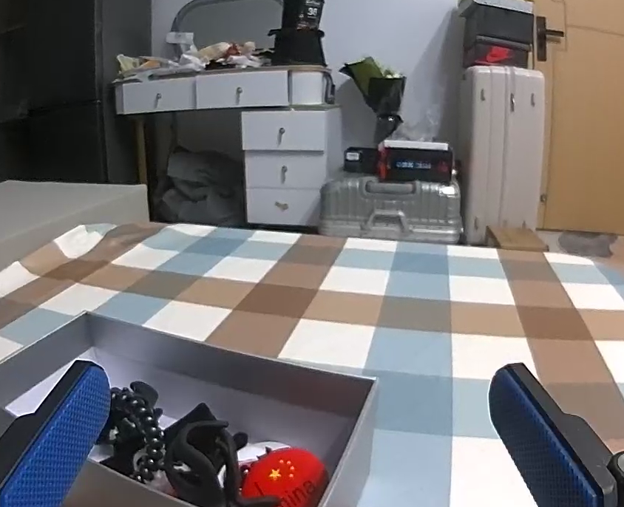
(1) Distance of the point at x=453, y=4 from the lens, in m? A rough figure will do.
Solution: 1.79 m.
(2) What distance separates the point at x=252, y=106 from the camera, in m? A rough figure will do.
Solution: 1.68 m.
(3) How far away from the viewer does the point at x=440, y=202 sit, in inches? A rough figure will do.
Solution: 56 in.
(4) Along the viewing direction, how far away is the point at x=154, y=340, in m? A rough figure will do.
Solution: 0.24 m.
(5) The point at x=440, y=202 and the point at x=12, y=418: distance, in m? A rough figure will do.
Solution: 1.39 m.
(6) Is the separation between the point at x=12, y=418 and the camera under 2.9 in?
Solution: Nope.
